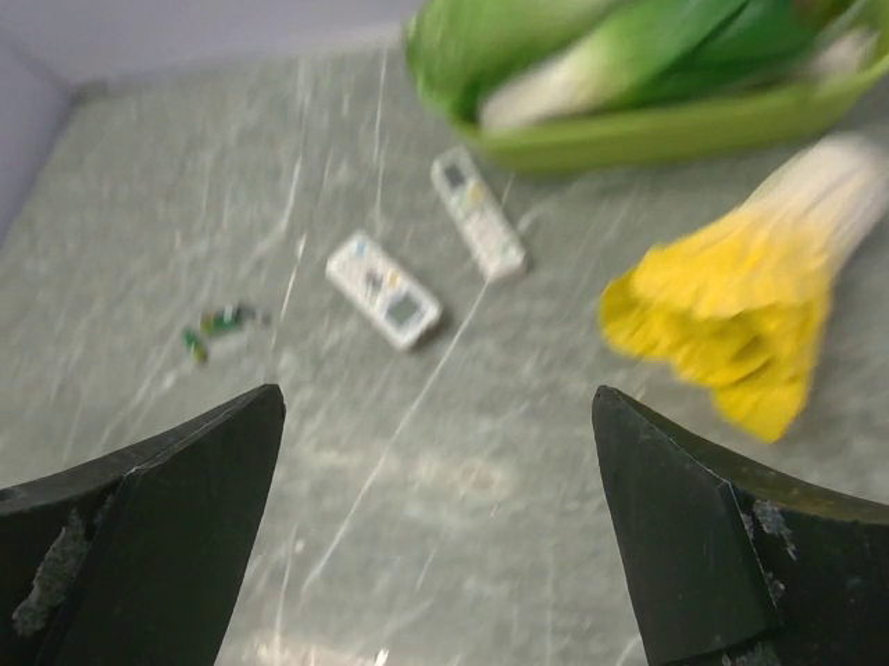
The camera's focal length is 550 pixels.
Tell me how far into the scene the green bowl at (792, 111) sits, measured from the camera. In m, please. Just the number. 0.391
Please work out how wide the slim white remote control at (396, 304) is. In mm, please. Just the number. 52
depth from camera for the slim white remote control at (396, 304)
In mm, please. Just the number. 473
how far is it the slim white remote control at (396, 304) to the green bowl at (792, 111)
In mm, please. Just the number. 335
